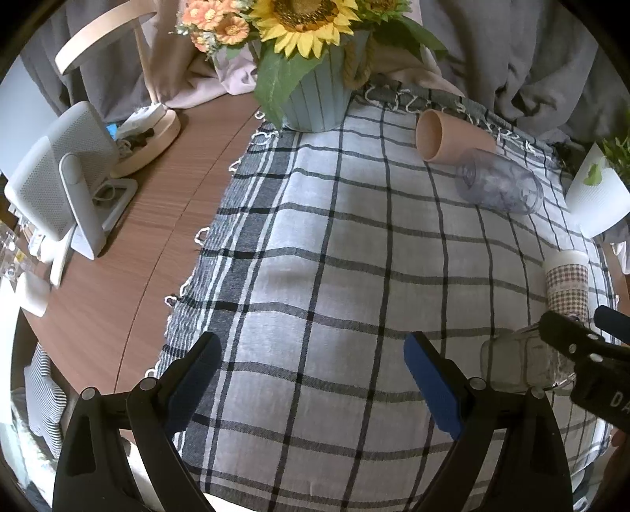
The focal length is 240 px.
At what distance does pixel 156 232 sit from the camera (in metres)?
0.250

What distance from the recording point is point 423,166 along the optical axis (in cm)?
27.2

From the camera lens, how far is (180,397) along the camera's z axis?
0.066 meters

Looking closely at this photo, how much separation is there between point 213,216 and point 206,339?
0.192 metres

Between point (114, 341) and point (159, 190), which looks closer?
point (114, 341)

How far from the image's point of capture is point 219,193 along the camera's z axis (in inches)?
10.54

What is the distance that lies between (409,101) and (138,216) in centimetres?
46.3

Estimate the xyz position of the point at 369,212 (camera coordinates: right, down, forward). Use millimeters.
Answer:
(59, -58, 240)

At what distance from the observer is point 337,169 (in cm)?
26.7

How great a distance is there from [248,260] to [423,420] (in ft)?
0.694

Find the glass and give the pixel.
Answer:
[520, 366]

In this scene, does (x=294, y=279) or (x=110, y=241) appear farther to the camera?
(x=110, y=241)

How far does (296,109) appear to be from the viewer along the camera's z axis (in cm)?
26.6

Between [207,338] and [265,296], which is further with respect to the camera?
[265,296]

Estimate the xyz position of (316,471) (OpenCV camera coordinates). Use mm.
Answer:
(3, 160, 142)

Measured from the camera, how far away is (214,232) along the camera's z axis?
239mm

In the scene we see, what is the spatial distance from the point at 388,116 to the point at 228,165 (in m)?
0.260

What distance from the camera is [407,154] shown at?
282 mm
